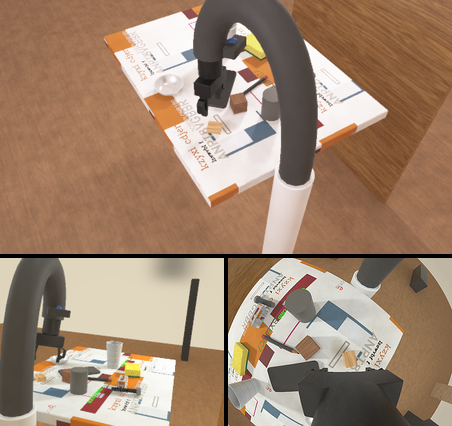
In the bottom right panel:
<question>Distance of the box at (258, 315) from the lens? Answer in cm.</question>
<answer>about 16.6 cm</answer>
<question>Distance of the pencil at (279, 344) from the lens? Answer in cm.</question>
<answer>about 19.0 cm</answer>
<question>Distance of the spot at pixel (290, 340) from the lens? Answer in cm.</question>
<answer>about 20.4 cm</answer>
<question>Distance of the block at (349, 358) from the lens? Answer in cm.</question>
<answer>about 20.6 cm</answer>
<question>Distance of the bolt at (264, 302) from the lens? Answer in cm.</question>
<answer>about 17.7 cm</answer>
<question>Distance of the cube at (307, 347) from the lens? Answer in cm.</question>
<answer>about 17.4 cm</answer>
